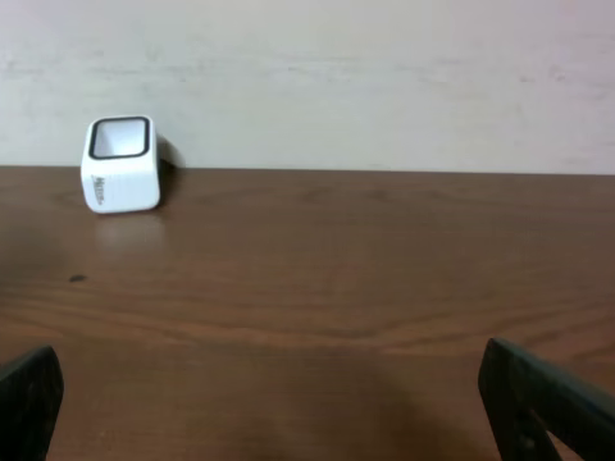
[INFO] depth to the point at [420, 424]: 27.1 centimetres
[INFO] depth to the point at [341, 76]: 54.9 centimetres
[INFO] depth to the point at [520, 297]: 38.5 centimetres
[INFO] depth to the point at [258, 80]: 54.9 centimetres
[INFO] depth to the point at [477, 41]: 53.0 centimetres
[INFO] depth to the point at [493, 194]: 56.4 centimetres
